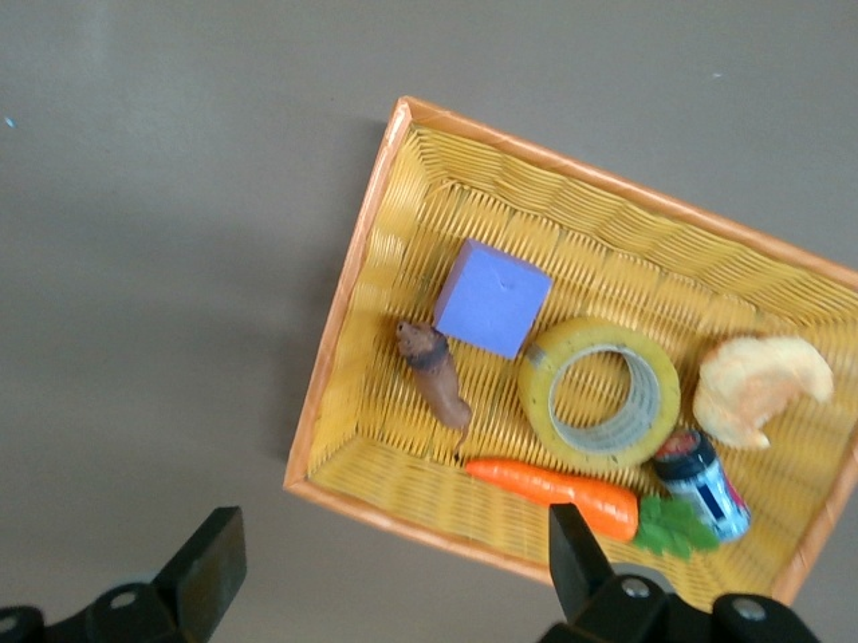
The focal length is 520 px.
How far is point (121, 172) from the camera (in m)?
0.40
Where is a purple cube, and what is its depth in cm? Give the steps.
Position in the image: (492, 294)
Edge pixels: (471, 343), (511, 256)
Size in the image = √((511 − 471)² + (343 − 256)²) = 96 px
Actual size ≈ 6.4 cm
Distance from the camera = focal length × actual size ÷ size in the image = 520 × 6.4 ÷ 96 = 34.7 cm
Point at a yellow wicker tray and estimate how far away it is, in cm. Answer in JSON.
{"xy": [633, 257], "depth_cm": 40.5}
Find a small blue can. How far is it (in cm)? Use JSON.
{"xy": [689, 469], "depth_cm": 39.2}
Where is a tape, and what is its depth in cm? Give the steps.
Position in the image: (630, 436)
Edge pixels: (599, 320), (599, 470)
Size in the image = 470 − 320 = 150 px
Actual size ≈ 11.3 cm
Distance from the camera = focal length × actual size ÷ size in the image = 520 × 11.3 ÷ 150 = 39.2 cm
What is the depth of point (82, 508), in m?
0.44
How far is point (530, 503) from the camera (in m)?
0.43
